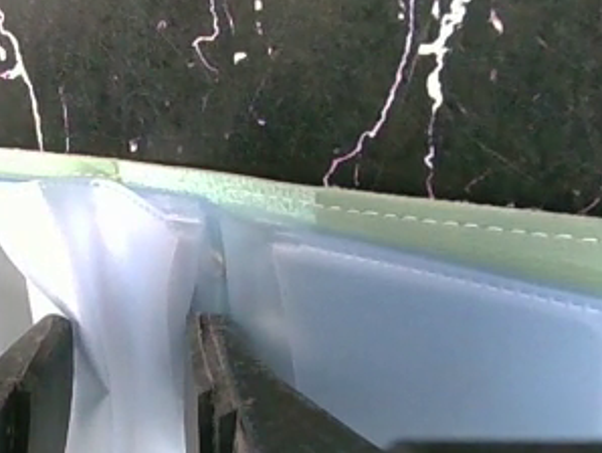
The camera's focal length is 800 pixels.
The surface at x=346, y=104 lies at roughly 13 centimeters from the camera.
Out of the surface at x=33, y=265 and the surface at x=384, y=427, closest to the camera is the surface at x=384, y=427.
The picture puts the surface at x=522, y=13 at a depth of 11 centimeters.
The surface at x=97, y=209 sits 15 centimeters from the camera.
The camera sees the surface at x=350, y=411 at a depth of 14 centimeters.
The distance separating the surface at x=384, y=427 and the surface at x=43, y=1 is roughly 10 centimeters.
